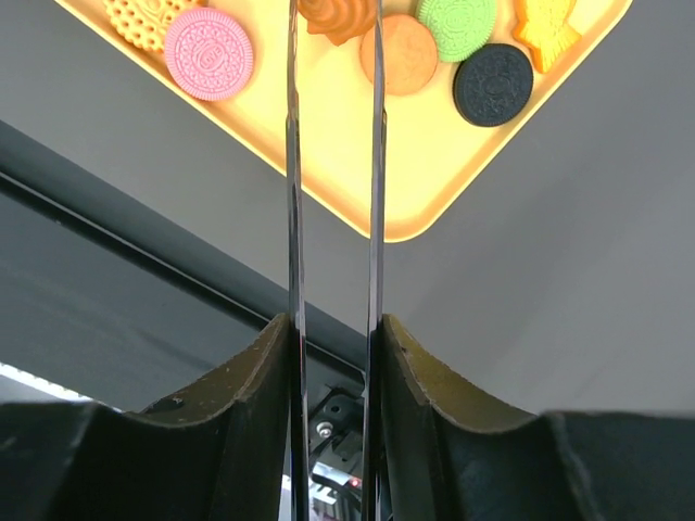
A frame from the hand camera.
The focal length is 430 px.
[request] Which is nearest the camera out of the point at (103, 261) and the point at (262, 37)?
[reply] point at (262, 37)
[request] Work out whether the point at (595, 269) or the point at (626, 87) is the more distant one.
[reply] point at (595, 269)
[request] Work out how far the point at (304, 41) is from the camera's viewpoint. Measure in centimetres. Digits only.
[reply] 23.5
